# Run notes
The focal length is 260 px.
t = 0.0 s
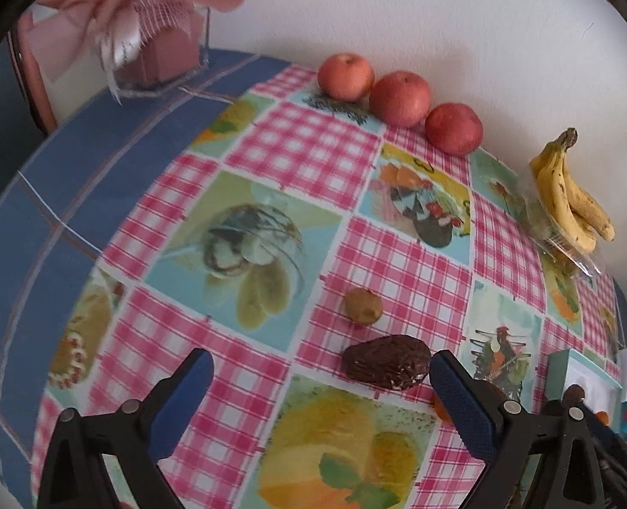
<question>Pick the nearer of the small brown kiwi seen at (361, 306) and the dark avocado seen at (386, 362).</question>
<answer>The dark avocado is in front.</answer>
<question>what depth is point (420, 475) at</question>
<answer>That's 5.1 inches.</answer>
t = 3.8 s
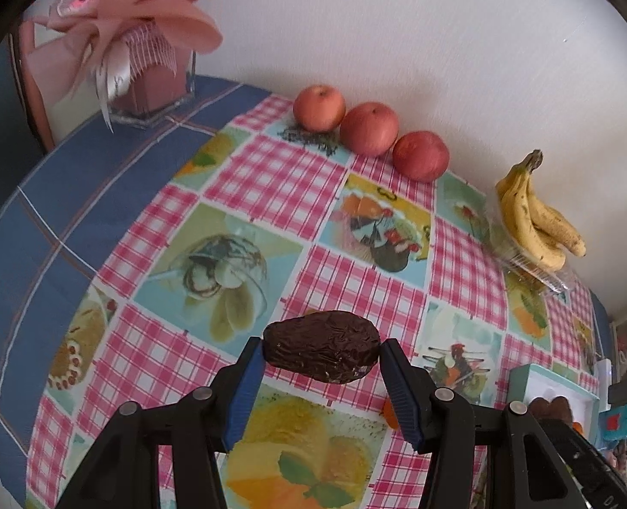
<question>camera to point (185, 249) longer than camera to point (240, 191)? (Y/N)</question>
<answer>N</answer>
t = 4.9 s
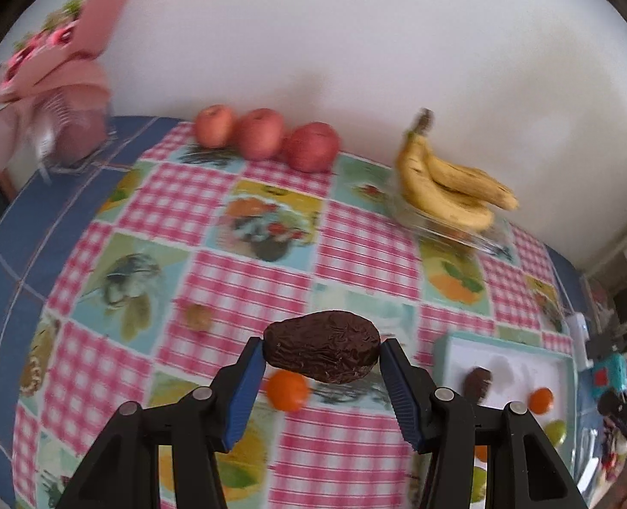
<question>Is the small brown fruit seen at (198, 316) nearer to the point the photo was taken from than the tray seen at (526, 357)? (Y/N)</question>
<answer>Y</answer>
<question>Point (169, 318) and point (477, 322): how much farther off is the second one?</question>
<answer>About 2.3 inches.</answer>
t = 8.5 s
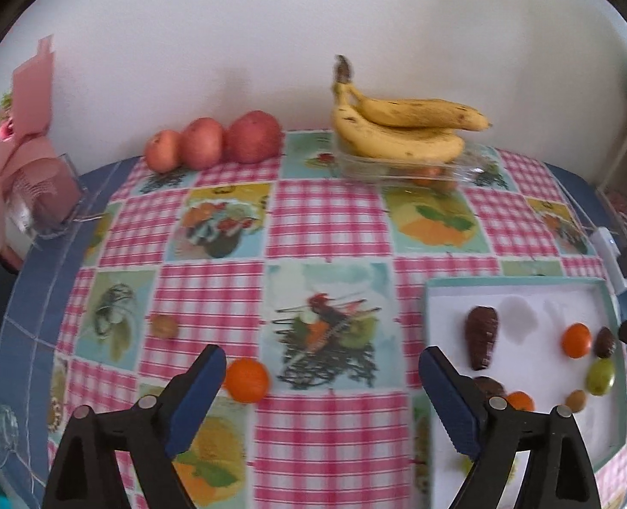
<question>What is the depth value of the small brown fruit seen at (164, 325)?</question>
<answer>Around 8.1 inches.</answer>
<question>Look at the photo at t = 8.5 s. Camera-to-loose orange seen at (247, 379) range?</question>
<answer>The depth is 6.7 inches.</answer>
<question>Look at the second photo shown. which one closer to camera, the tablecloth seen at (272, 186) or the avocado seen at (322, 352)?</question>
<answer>That would be the avocado.</answer>
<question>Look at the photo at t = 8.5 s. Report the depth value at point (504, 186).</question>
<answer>Depth: 12.5 inches.</answer>
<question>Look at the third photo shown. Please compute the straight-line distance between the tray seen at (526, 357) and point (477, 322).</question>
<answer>The distance is about 4.2 inches.</answer>
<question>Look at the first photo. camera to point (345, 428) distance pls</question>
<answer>Depth: 5.6 inches.</answer>
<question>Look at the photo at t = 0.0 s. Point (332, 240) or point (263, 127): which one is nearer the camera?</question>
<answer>Point (332, 240) is closest.</answer>
